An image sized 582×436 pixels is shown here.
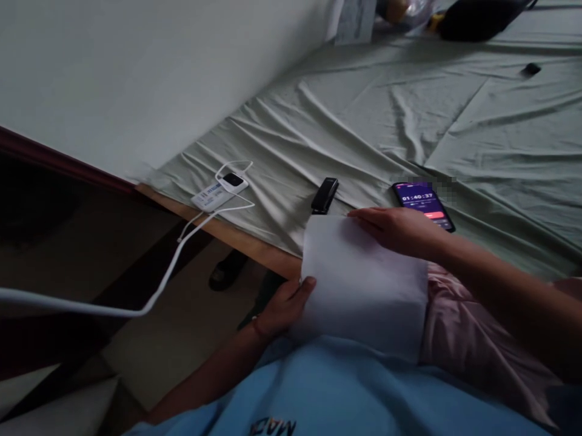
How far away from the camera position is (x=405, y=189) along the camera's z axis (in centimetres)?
40.7

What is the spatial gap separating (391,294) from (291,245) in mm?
222

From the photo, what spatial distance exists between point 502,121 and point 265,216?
26.24 inches

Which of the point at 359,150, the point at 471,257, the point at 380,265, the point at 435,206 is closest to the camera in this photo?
the point at 471,257

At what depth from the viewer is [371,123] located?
21.24 inches

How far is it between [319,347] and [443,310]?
21.4cm

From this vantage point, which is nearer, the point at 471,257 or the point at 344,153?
the point at 471,257

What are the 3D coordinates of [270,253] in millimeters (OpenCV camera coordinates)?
(-44, 102, 420)

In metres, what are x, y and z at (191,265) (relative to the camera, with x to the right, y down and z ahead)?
(-0.515, 0.325, 1.033)

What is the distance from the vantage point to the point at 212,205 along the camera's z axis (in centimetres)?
50.2

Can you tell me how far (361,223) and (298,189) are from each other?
249 millimetres

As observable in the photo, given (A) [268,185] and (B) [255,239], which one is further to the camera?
(A) [268,185]

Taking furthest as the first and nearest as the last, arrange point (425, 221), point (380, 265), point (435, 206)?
point (435, 206), point (380, 265), point (425, 221)

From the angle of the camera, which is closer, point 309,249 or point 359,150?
point 309,249

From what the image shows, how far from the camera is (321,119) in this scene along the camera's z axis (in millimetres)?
595

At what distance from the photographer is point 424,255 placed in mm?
215

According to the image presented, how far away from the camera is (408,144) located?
46.7cm

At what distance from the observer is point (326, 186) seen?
42.4 cm

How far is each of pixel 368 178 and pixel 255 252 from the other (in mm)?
351

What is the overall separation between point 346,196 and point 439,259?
10.89 inches

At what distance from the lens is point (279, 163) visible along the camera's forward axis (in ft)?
1.780

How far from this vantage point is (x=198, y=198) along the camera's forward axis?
20.42 inches

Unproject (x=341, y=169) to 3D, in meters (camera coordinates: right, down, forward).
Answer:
(0.129, -0.161, 0.476)
